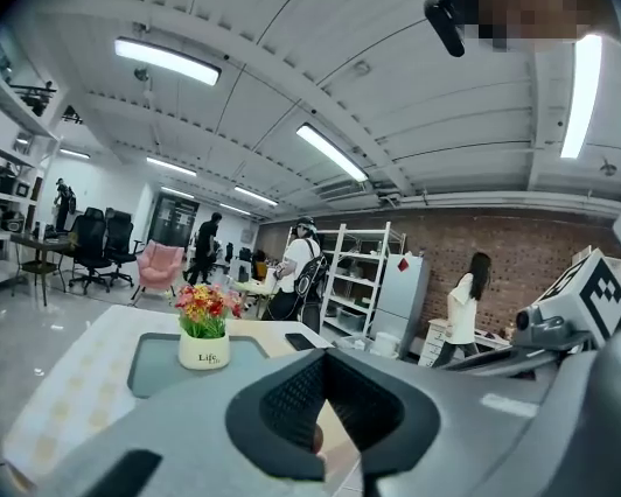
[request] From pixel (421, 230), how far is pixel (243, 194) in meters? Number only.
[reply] 4.91
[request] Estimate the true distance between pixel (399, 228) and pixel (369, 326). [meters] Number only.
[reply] 1.90
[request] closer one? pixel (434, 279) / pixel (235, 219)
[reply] pixel (434, 279)
